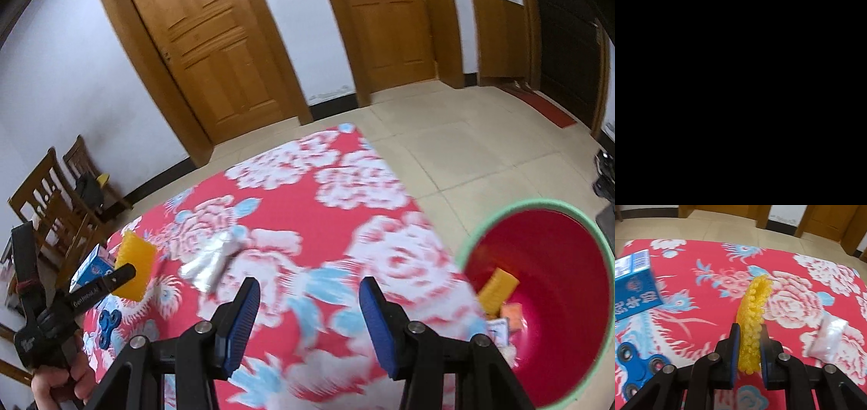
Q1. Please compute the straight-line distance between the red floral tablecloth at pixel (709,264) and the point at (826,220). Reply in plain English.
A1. The actual distance between the red floral tablecloth at pixel (709,264) and the point at (826,220) is close to 200.0 centimeters.

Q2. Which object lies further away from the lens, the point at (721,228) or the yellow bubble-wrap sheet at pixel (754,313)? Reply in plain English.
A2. Checking the point at (721,228) against the yellow bubble-wrap sheet at pixel (754,313), the farther from the camera turns out to be the point at (721,228).

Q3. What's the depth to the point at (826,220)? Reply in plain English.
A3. Relative to the camera, the point at (826,220) sits at a depth of 148.3 centimeters.

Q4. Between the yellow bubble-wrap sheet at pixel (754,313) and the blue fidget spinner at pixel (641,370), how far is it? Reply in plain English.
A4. As the crow flies, the blue fidget spinner at pixel (641,370) to the yellow bubble-wrap sheet at pixel (754,313) is 13.1 centimeters.

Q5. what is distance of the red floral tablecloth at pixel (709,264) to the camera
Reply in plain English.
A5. The camera sees the red floral tablecloth at pixel (709,264) at a depth of 23.3 centimeters.

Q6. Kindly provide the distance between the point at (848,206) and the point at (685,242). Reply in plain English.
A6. From the point at (848,206) to the point at (685,242) it is 215.1 centimeters.

